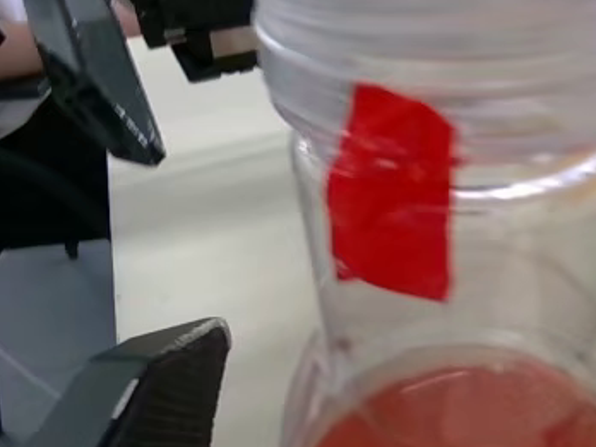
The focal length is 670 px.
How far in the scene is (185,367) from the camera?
8.7cm

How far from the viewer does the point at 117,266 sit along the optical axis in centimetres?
34.2

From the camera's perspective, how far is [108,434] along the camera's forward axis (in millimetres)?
66

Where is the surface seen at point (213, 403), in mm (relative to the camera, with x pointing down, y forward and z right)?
(26, 97, -12)

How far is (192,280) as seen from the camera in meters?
0.327

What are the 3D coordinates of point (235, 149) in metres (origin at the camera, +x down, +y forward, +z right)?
(-0.044, 0.425, -0.036)

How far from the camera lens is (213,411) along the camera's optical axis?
3.76 inches

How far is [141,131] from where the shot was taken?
0.133 meters

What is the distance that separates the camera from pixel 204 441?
91 mm

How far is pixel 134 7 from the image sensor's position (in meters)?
0.182

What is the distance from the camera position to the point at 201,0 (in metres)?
0.184
